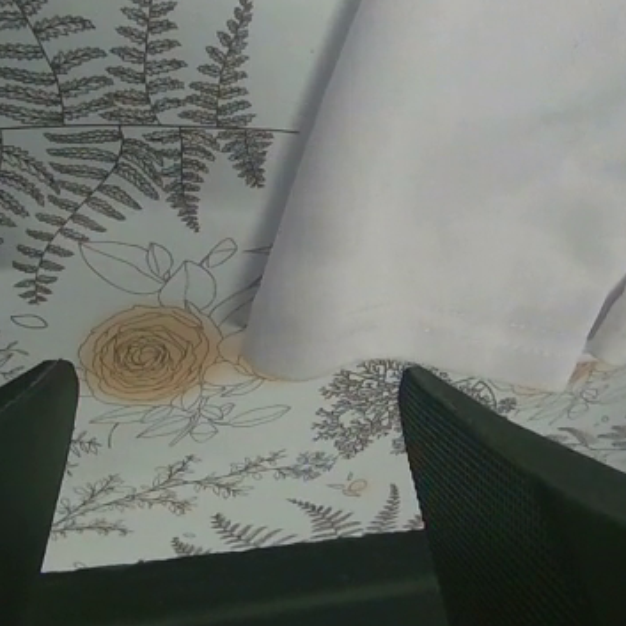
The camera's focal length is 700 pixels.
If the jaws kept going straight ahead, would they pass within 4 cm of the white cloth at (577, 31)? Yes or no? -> No
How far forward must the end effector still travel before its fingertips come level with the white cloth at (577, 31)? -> The white cloth at (577, 31) is 6.8 cm ahead.
